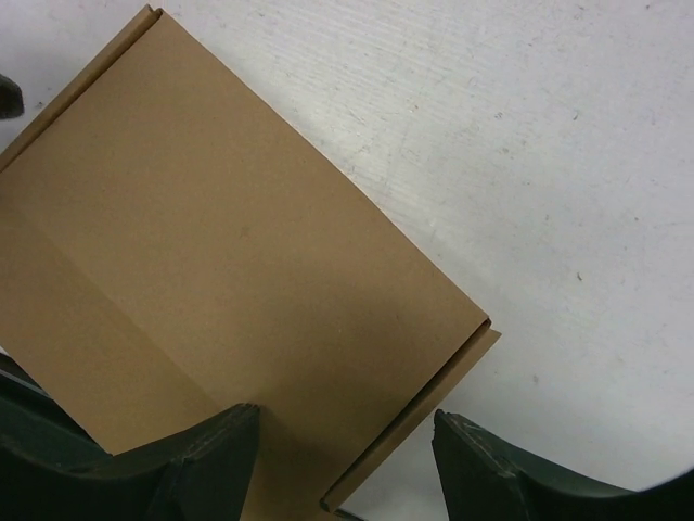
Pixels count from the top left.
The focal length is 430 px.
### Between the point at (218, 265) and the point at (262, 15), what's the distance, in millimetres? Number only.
129

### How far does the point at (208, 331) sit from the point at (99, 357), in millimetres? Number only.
47

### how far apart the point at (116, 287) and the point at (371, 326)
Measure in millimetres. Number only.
105

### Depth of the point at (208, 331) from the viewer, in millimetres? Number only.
170

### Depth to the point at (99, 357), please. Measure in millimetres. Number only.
173

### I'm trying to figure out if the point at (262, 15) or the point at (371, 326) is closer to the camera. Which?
point at (371, 326)

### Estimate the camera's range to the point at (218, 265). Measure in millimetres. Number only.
168

